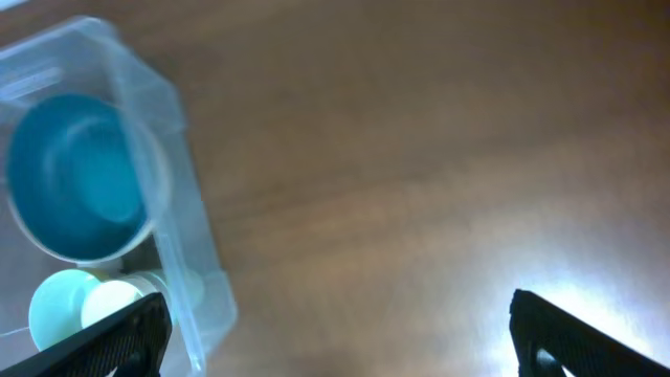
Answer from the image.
In the left-right direction, how far is the container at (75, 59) from the fingers? Left by 0.288 metres.
How far above or below the gripper's pointing line does the container sit in the in-hand camera? Up by 0.046 metres.
How far off is the container from whoever took this picture? Approximately 0.374 metres.
